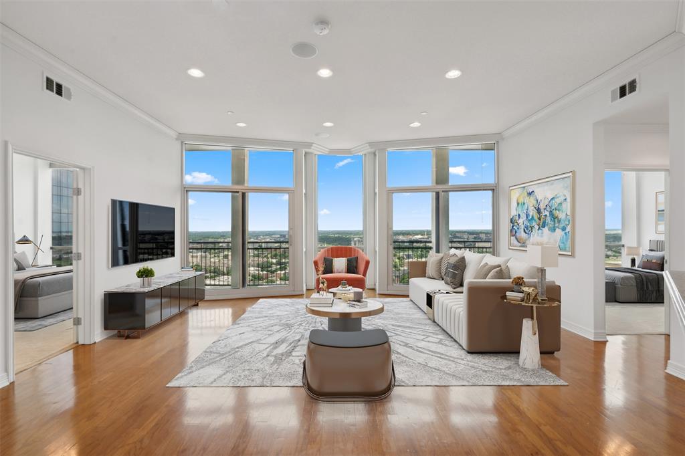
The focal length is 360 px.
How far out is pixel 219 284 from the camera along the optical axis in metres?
6.55

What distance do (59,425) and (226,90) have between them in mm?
3497

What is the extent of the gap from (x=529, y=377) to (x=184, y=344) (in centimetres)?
343

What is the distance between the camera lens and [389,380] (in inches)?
104

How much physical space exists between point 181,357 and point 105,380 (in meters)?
0.66

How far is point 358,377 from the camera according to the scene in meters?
2.55

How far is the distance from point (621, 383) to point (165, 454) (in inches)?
133

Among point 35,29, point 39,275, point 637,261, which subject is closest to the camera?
point 35,29

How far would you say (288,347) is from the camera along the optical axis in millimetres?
3729

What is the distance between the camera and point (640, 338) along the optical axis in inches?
161

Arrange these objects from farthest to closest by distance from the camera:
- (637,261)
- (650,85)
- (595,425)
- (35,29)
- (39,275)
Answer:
(637,261), (39,275), (650,85), (35,29), (595,425)

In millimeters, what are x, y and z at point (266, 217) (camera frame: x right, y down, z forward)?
(-1445, -197, 6762)

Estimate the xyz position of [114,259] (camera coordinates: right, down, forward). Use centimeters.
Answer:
(-278, 39, 434)

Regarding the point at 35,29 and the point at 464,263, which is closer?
the point at 35,29

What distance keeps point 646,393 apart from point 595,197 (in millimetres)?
2191

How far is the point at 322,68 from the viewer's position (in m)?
3.62

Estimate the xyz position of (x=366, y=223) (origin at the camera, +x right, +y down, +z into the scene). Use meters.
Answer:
(0.50, -0.09, 7.50)

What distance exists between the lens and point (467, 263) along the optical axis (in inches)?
205

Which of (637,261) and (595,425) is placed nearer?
(595,425)

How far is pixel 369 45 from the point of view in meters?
3.18

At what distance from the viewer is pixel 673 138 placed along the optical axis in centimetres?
324

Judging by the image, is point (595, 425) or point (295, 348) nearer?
point (595, 425)

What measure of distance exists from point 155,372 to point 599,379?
12.5 ft
